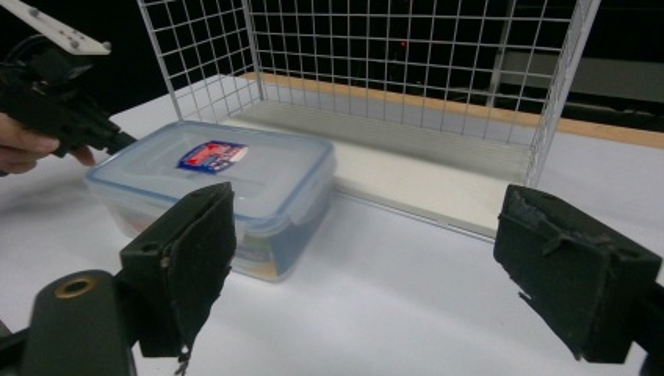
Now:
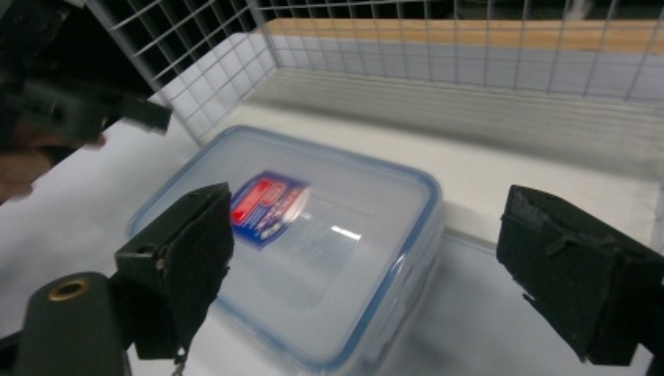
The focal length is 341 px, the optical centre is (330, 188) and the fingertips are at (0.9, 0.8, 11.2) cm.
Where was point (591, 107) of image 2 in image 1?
[487, 145]
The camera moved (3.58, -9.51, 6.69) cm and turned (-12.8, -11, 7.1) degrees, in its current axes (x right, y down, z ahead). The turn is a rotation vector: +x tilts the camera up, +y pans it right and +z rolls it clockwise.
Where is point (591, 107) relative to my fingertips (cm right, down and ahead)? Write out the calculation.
Same point in image 1: (487, 145)
Lens distortion: small
Without the rotation = (487, 145) rotated by (12.8, 11, -7.1) degrees = (577, 25)
Disparity in y = 25 - 107 = -82 px
Pixels from centre = 25 - 188 = -163 px
Depth = (focal length * move down - pixels from centre * move ahead) / disparity = (341 * (-9.51) - (-163) * 6.69) / (-82) = (-3242.91 - (-1090.47)) / (-82) = -2152.44 / (-82) = 26.2 cm
Right of the camera: about 20.3 cm
Down from the camera: about -6.3 cm
Offset = (right, down, depth) - fingertips = (20.3, -6.3, 26.2) - (0.9, 0.8, 11.2) = (19.4, -7.1, 15.0) cm
Between the fingers? no
